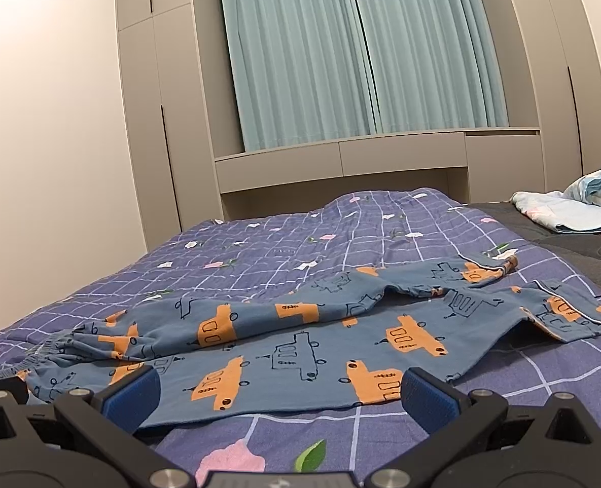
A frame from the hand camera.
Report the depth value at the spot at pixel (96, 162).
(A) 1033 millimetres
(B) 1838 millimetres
(B)
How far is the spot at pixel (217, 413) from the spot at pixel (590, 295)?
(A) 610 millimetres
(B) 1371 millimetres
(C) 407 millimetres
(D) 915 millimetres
(C)
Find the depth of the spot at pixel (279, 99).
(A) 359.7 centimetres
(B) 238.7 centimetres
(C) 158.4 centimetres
(B)
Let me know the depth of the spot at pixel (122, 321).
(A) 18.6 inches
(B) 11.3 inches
(A)
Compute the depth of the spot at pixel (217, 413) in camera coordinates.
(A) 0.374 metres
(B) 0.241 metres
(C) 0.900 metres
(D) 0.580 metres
(B)
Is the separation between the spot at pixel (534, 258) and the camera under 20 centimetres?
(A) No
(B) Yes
(A)
